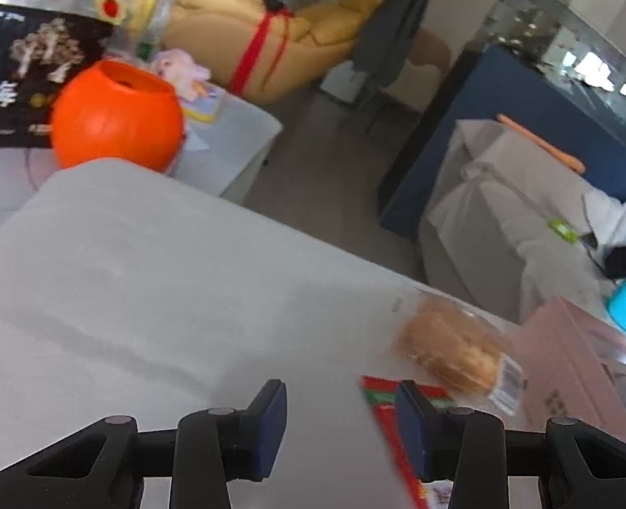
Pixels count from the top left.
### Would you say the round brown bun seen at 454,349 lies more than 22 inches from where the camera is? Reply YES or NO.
NO

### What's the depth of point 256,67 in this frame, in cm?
162.3 centimeters

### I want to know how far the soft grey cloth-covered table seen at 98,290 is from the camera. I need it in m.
0.214 meters

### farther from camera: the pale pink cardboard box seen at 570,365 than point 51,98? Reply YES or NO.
NO

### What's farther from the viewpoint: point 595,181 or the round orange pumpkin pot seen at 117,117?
point 595,181

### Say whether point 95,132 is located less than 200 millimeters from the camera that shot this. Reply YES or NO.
NO

